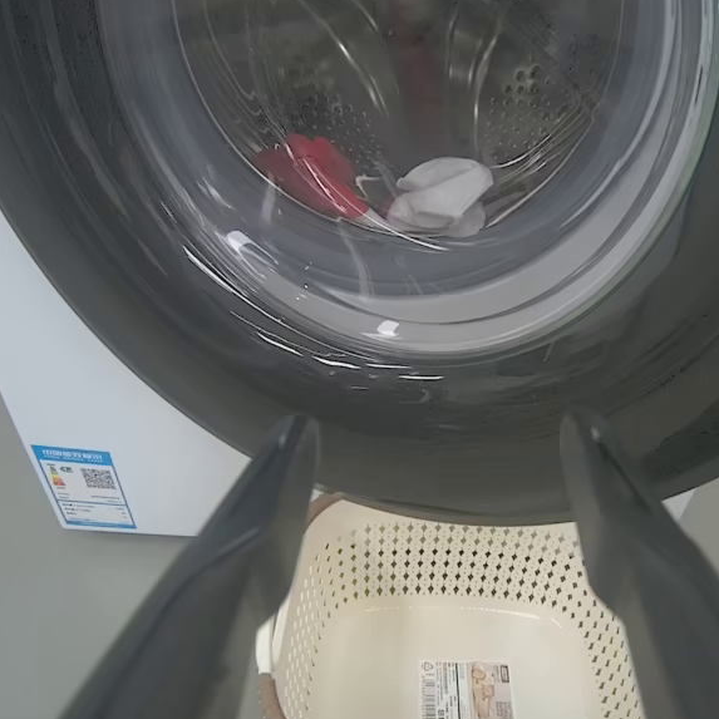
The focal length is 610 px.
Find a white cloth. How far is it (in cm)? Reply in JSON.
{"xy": [441, 195], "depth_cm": 48.6}
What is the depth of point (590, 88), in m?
0.399
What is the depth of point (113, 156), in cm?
36.4
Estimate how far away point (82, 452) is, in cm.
53.7
